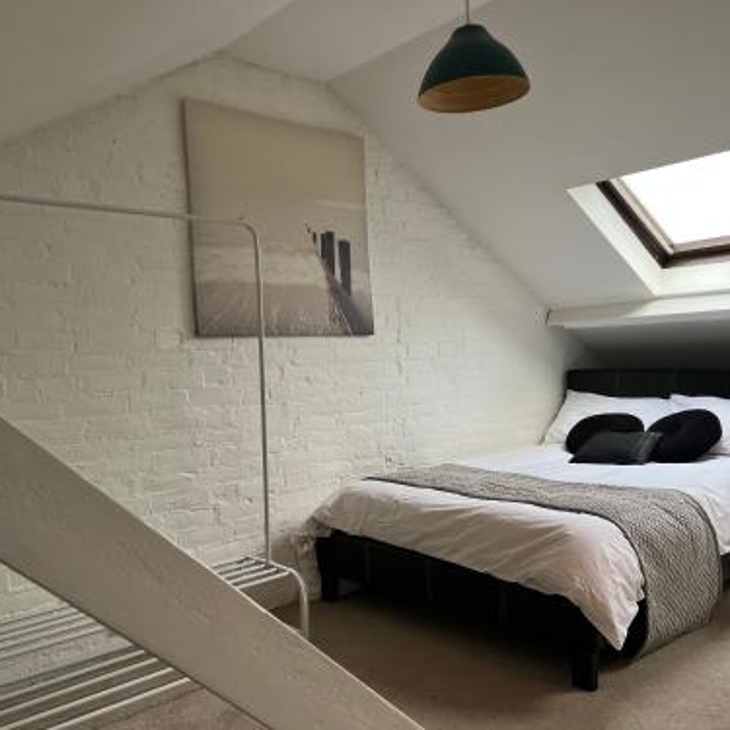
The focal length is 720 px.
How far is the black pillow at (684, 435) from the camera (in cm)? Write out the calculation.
Endpoints: (648, 431), (722, 431)
Physical size: about 36.2 cm
Apparent size = 722 - 648 = 74 px
Distance = focal length * physical size / apparent size = 720 * 36.2 / 74 = 352.2 cm
